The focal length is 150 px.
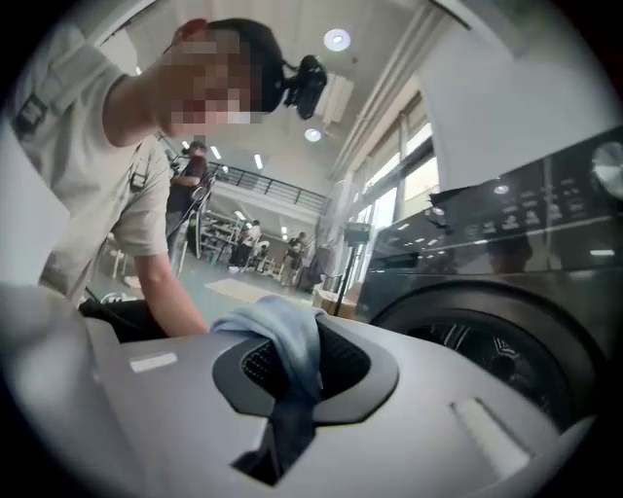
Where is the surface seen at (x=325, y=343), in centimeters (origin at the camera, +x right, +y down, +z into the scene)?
(0.9, 6.7, 8.8)

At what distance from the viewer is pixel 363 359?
60mm

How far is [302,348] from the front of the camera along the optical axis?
8.3 cm

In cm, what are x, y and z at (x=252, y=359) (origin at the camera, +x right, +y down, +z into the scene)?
(-3.1, 6.0, 6.2)

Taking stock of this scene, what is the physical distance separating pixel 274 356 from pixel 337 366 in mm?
40

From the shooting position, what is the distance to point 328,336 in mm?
87

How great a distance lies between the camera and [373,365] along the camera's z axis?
0.168 feet

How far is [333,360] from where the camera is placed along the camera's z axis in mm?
80

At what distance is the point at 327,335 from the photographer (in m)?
0.09

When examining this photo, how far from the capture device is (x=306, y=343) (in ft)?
0.29

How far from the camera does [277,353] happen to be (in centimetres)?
7.7

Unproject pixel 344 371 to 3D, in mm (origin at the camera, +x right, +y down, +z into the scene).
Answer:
(19, 77, 72)

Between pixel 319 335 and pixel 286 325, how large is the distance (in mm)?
26

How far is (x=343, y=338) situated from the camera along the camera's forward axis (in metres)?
0.07
